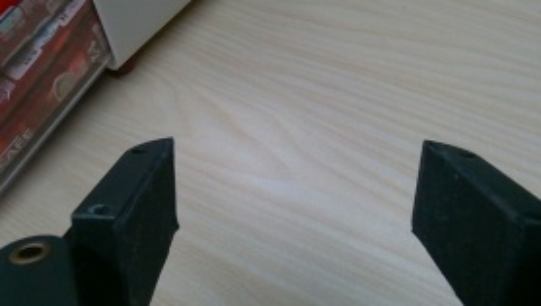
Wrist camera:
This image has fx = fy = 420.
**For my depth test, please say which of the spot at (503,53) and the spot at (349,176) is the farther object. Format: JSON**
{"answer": "spot at (503,53)"}

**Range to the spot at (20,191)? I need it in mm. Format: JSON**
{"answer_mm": 194}

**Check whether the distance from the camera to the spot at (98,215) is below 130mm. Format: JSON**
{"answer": true}

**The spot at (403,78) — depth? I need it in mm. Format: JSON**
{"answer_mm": 241}

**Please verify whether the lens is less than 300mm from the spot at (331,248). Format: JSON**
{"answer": true}

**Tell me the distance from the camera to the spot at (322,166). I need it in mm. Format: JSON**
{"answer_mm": 207}

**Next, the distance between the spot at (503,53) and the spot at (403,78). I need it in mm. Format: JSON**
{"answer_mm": 67}

